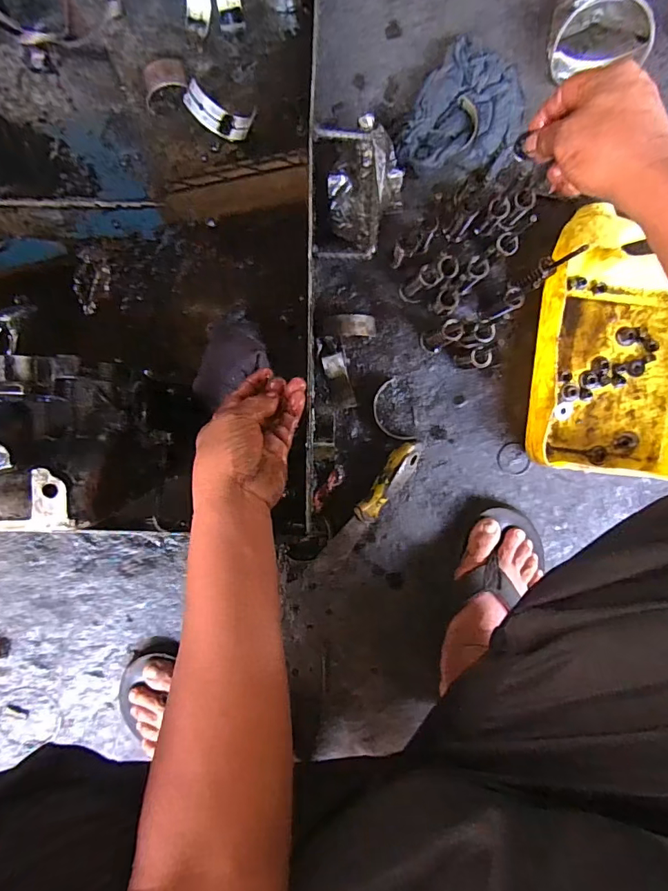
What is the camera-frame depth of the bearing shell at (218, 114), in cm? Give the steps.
Opposite edges: (182, 96), (250, 131)
Physical span across the line of sight: about 8.1 cm
Span in the image = sqrt((250 - 182)^2 + (131 - 96)^2) = 76 px
Focal length: about 460 px
Distance = focal length * physical span / span in the image = 460 * 8.1 / 76 = 49.0 cm
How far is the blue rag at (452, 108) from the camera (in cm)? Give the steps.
Opposite edges: (489, 50), (424, 180)
Physical span across the line of sight: about 16.4 cm
Span in the image = sqrt((489 - 424)^2 + (180 - 50)^2) = 145 px
Distance = focal length * physical span / span in the image = 460 * 16.4 / 145 = 52.0 cm
